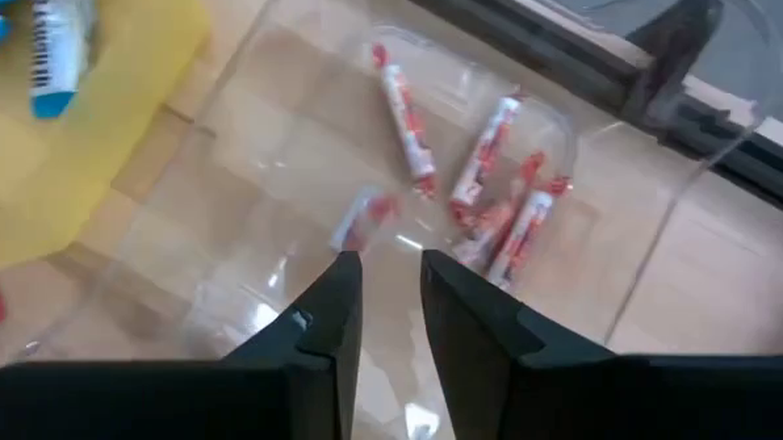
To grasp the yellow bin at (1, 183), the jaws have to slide left.
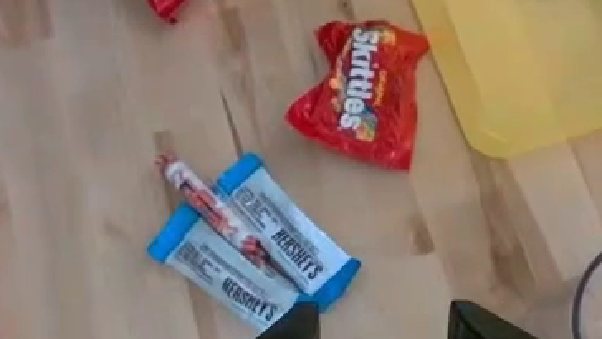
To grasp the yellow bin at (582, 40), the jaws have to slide right.
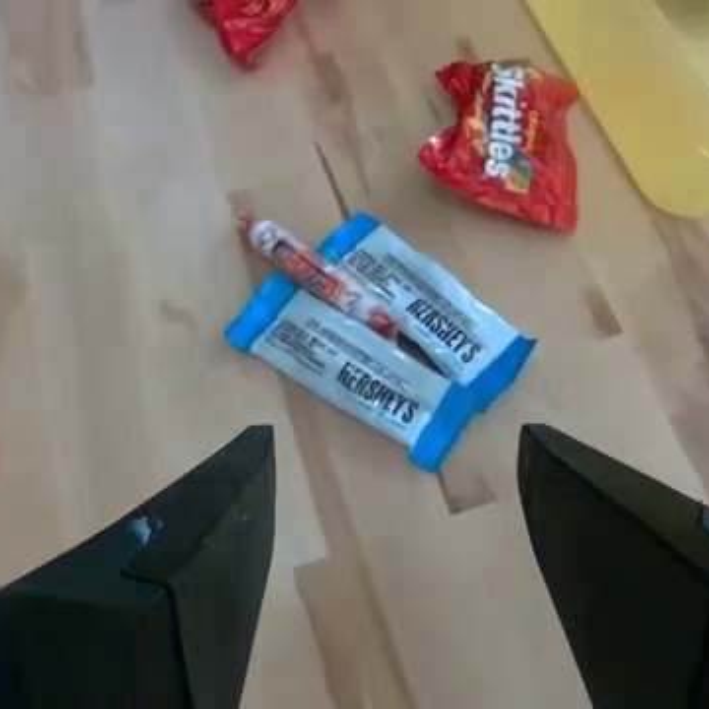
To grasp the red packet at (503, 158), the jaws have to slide right.
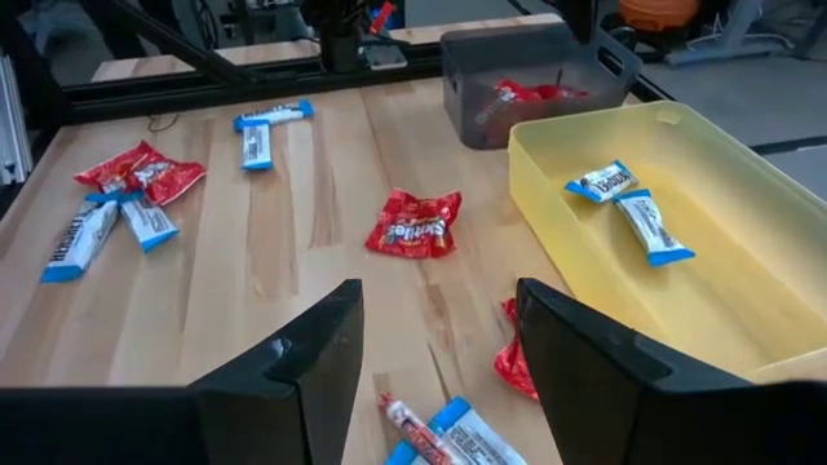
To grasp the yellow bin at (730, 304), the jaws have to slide right.
